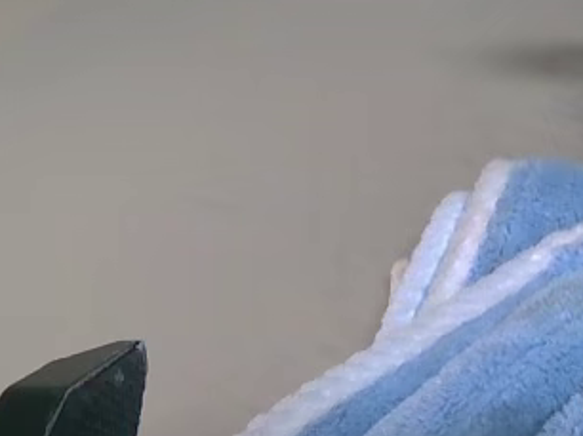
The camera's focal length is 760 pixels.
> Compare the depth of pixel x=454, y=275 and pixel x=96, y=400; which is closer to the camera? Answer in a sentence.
Pixel x=96, y=400 is closer.
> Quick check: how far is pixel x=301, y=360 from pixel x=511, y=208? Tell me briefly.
About 7.3 cm, straight-line.
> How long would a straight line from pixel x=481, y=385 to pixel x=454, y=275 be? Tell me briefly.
Close to 6.2 cm.
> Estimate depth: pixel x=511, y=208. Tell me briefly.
Approximately 21.0 cm.
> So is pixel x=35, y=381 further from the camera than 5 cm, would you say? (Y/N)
Y
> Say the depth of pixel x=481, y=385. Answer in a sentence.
It's about 14.3 cm away.
